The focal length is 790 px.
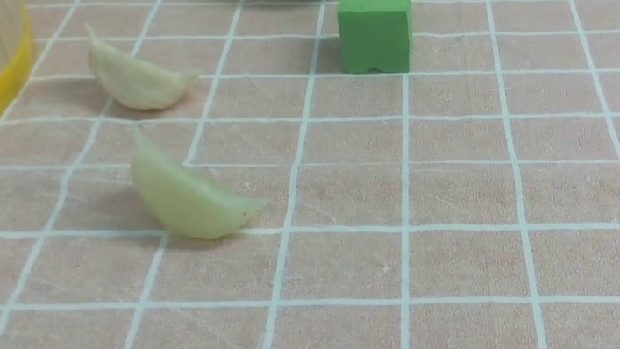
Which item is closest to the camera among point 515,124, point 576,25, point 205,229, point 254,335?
point 254,335

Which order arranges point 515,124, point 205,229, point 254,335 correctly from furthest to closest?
point 515,124 > point 205,229 > point 254,335

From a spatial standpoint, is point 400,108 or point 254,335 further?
point 400,108

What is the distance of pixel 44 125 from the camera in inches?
16.03

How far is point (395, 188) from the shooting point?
0.346m

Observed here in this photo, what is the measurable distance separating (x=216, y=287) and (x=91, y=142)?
12.1 cm

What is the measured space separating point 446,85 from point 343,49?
57mm

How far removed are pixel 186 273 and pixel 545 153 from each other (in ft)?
0.547

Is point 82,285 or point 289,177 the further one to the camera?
point 289,177

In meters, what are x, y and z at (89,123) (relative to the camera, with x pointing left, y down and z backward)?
(0.105, -0.024, -0.406)

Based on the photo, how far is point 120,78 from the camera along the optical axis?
40.2cm

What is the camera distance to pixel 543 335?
27.2cm

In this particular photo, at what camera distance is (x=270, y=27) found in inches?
18.49

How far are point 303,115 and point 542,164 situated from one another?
11.9 centimetres

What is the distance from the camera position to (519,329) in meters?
0.275

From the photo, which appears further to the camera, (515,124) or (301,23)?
(301,23)

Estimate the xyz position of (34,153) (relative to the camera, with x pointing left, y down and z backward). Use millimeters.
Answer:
(125, -8, -389)

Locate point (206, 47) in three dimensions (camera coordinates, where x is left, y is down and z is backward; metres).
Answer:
(0.056, -0.069, -0.456)

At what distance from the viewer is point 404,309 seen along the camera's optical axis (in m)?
0.289

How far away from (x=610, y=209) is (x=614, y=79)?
0.104 m

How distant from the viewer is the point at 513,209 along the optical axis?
327 millimetres

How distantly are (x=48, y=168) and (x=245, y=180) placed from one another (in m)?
0.090

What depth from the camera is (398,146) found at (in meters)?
0.370
